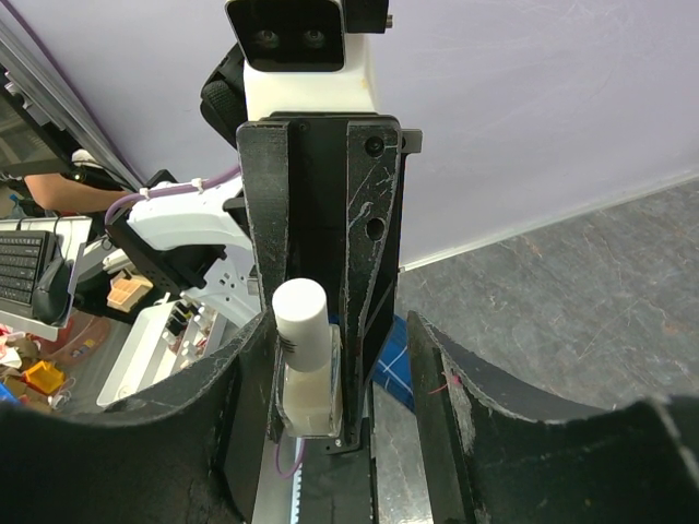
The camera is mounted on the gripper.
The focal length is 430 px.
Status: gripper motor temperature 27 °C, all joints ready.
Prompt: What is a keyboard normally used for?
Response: It is used for typing text and commands into a computer.

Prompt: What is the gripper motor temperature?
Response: The gripper motor temperature is 27 °C.

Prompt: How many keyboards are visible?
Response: Just one

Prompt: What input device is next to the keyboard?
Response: Mouse

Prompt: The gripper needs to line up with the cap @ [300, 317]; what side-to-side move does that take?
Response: left: 1.1 cm

